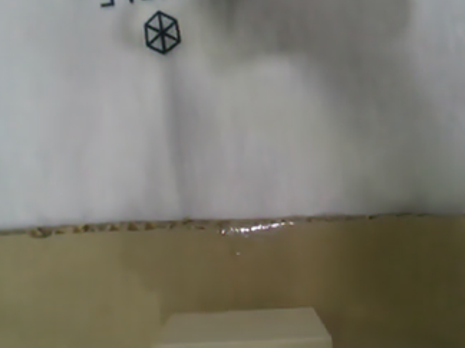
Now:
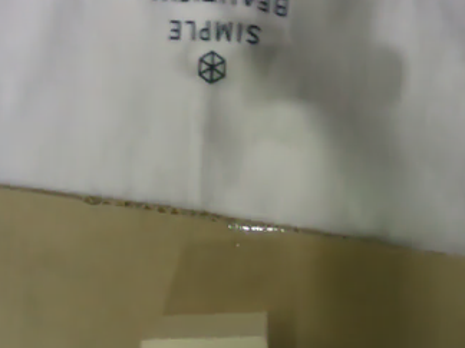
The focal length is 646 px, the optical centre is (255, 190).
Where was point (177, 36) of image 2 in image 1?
[110, 1]
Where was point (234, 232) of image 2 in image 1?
[230, 238]
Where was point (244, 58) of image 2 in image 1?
[201, 11]
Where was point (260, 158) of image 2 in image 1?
[245, 138]
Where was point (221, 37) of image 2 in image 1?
out of view
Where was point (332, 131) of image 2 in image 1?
[330, 86]
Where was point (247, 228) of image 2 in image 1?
[246, 229]
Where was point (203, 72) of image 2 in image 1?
[151, 41]
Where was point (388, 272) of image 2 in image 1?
[436, 253]
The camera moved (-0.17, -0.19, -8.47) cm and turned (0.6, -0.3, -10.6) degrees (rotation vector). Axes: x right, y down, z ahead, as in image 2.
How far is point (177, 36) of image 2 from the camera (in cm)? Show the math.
Match in image 1: (110, 1)
Lens distortion: small
With the camera's turn undone = (110, 1) rotated by (-0.6, 0.3, 10.6) degrees = (150, -15)
Shift in y = -15 - 36 = -51 px
Pixels from centre = -15 - 190 = -205 px
Depth = (focal length × move down - pixels from centre × move ahead) / shift = (646 × (-0.19) - (-205) × (-8.47)) / (-51) = (-122.74 - 1736.35) / (-51) = -1859.09 / (-51) = 36.5 cm
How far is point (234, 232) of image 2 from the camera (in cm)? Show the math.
Match in image 1: (230, 238)
Lens distortion: small
With the camera's turn undone = (230, 238) rotated by (-0.6, 0.3, 10.6) degrees = (224, 240)
Shift in x = 224 - 234 = -10 px
Pixels from centre = 224 - 255 = -31 px
Depth = (focal length × move right - pixels from centre × move ahead) / shift = (646 × (-0.17) - (-31) × (-8.47)) / (-10) = (-109.82 - 262.57) / (-10) = -372.39 / (-10) = 37.2 cm
